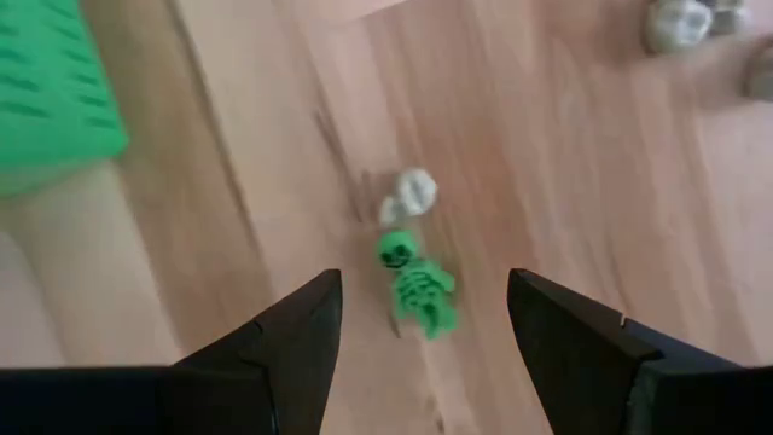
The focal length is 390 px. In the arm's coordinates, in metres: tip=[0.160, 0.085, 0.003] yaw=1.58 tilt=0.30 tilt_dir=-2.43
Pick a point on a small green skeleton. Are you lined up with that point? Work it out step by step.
Small green skeleton: at (423, 285)
Spot straight below the gripper: (434, 277)
Offset right in the picture ≈ -0.003 m
Offset up in the picture ≈ -0.003 m
Picture right, in the arm's axes = (cos(yaw), sin(yaw)) = (cos(1.58), sin(1.58)) = (-0.009, 1.000)
Picture up, in the arm's axes = (-sin(yaw), cos(yaw)) = (-1.000, -0.009)
Move = offset right × picture right + offset up × picture up = -0.003 × (-0.009, 1.000) + (-0.003) × (-1.000, -0.009) = (0.003, -0.003) m
Goal = tip + move = (0.160, 0.085) + (0.003, -0.003) = (0.163, 0.082) m
Distance to move = √(0.003² + (-0.003)²) = 0.004 m
Lined up (within 0.02 m)? 0.004 < 0.02, so yes
